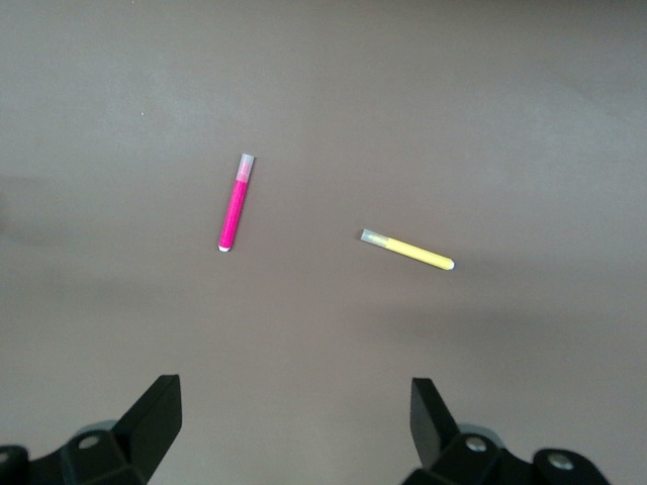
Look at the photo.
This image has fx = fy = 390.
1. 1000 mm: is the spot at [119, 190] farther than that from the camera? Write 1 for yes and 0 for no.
0
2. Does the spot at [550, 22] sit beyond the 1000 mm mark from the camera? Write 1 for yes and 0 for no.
0
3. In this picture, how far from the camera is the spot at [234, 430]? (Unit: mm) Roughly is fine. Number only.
588
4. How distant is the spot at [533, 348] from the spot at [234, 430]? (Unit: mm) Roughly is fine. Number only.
460
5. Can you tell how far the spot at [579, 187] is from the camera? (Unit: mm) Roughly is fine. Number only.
523
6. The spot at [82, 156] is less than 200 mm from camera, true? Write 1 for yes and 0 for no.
0
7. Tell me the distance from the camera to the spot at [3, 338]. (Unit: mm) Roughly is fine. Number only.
560
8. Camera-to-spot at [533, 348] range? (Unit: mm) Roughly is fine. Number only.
564
